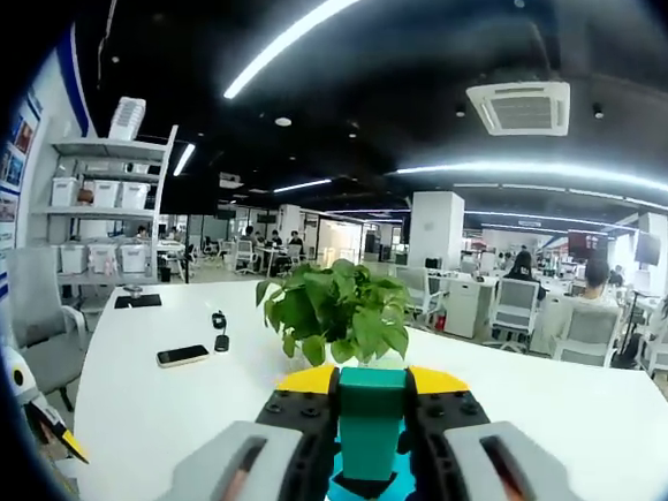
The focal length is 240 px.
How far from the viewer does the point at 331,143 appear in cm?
353.7

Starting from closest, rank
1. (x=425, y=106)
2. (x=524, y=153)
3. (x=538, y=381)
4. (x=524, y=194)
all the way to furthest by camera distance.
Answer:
(x=538, y=381) < (x=425, y=106) < (x=524, y=153) < (x=524, y=194)

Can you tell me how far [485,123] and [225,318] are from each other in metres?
2.699

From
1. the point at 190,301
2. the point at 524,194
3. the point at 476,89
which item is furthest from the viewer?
the point at 524,194

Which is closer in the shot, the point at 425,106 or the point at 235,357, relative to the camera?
the point at 235,357

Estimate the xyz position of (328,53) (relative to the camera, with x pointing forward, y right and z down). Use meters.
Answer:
(1.653, -0.111, -1.781)

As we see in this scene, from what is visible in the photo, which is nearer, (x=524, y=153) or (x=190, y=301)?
(x=190, y=301)

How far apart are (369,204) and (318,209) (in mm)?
1168

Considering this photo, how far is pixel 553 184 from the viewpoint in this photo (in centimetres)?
316.0

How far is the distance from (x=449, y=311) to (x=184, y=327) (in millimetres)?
3014

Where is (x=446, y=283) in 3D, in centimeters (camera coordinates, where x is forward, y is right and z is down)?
(302.5, 152.2, 45.2)

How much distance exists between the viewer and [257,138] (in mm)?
3531

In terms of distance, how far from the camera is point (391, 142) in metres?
3.227

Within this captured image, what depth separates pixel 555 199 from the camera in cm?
367.5

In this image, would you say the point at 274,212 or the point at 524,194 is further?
the point at 274,212

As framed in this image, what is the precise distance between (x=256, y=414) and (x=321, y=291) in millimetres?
294

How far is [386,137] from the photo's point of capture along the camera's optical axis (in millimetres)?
3111

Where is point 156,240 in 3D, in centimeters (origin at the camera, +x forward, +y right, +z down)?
(161.7, -149.5, -10.0)

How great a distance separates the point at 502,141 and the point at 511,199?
284.5 centimetres

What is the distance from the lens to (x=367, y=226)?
16.983 ft

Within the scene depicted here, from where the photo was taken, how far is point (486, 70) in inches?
53.29

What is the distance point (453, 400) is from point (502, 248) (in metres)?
5.804

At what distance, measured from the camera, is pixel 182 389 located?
0.408 m
